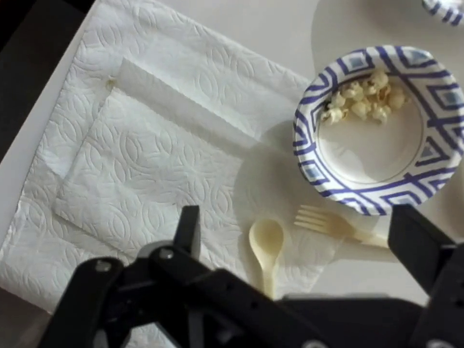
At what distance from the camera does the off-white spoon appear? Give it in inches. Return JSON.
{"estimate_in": 14.3}
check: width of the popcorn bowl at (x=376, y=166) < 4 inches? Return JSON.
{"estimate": false}
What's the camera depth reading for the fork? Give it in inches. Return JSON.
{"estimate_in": 14.1}
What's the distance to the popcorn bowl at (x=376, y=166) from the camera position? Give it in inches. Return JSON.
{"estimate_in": 13.7}
